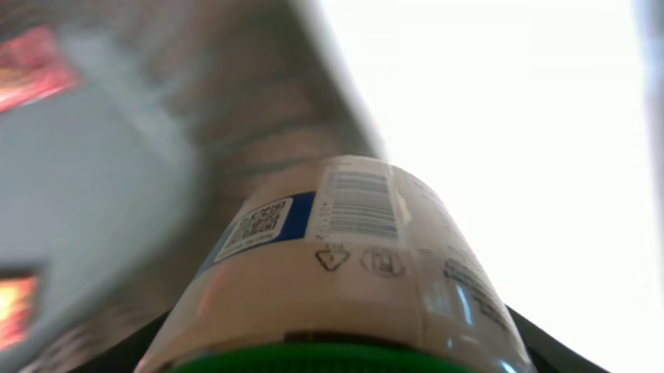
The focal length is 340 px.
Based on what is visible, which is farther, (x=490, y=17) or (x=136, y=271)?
(x=490, y=17)

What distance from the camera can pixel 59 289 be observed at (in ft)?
0.984

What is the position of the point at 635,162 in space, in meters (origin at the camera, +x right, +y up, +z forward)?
(0.342, 0.029, 0.380)

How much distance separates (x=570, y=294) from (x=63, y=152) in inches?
27.92

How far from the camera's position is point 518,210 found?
0.526 m

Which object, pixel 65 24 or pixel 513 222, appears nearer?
pixel 65 24

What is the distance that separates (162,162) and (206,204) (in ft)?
0.205

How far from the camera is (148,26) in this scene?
0.297 m

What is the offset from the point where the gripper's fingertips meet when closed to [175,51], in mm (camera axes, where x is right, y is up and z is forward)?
(-146, 159, 213)

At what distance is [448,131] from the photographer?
50.0 cm

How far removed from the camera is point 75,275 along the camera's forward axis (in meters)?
0.306

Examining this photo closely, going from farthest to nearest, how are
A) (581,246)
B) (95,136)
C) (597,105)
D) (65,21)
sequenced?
(581,246)
(597,105)
(95,136)
(65,21)

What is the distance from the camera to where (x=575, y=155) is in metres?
0.421

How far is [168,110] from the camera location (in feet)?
1.139

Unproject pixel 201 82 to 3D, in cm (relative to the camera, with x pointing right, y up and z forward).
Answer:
(-12.9, 10.1, 32.4)

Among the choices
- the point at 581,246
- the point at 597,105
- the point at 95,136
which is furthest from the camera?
the point at 581,246

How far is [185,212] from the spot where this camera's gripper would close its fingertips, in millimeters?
308

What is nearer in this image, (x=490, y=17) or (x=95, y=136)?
(x=95, y=136)

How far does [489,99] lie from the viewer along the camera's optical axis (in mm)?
449

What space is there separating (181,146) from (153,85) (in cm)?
6.6

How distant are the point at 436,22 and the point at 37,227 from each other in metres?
0.471

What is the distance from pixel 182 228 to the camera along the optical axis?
35.7cm

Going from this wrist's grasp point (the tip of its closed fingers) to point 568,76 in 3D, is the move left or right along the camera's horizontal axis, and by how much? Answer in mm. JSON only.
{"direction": "right", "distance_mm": 261}

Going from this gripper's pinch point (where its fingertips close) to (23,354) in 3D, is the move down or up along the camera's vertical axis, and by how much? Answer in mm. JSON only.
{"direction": "down", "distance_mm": 110}

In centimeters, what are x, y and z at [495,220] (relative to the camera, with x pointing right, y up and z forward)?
(26.1, -5.4, 54.8)

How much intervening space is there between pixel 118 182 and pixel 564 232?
23.05 inches

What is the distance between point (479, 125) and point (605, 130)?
0.143m
